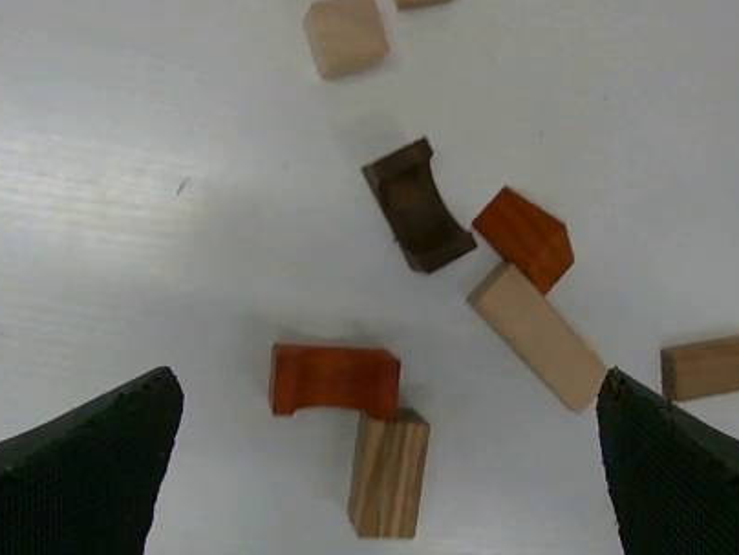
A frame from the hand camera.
Along the optical axis, the point at (127, 193) is offset behind the point at (24, 438) by 23.3 centimetres.
The camera is separated from the point at (101, 202) by 33.9 centimetres.
distance from the point at (50, 136) to the point at (445, 497) is roughly 26.5 centimetres
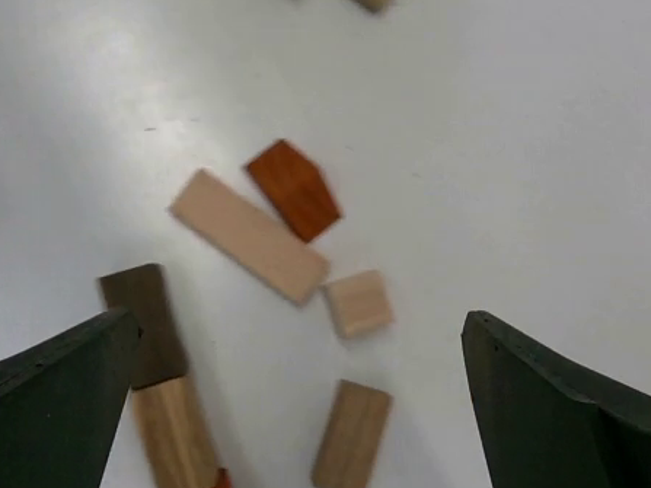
Along the optical axis, the point at (632, 241) is offset behind the point at (45, 178) by 5.1 centimetres.
The camera is separated from the point at (555, 153) by 35.9 centimetres.
distance from the point at (481, 421) to the point at (421, 134) is roughly 24.0 centimetres
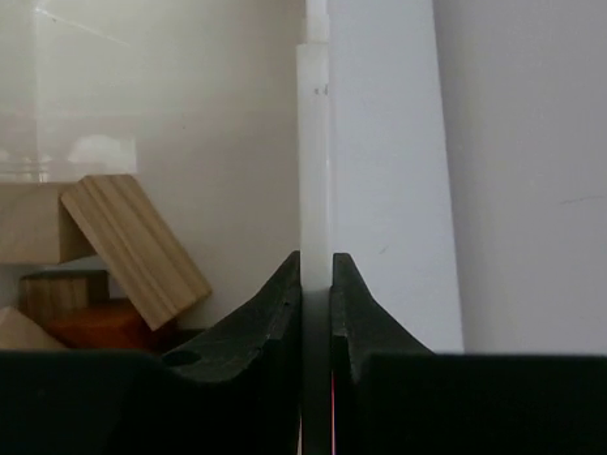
The camera is separated from the point at (174, 133) by 22.7 centimetres.
distance from the point at (504, 88) to the point at (504, 8) is roughly 7.3 centimetres
